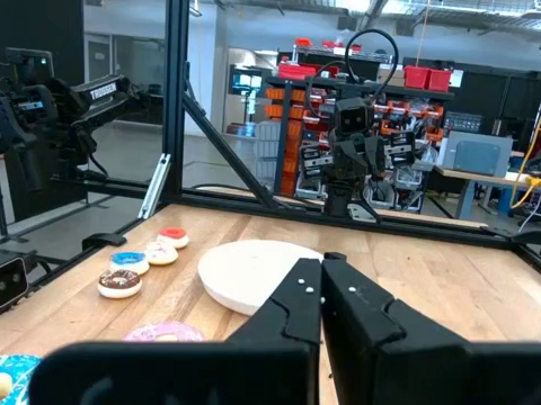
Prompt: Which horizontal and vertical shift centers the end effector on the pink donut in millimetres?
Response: left 131; down 172

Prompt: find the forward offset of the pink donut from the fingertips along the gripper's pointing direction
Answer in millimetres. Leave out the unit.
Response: 178

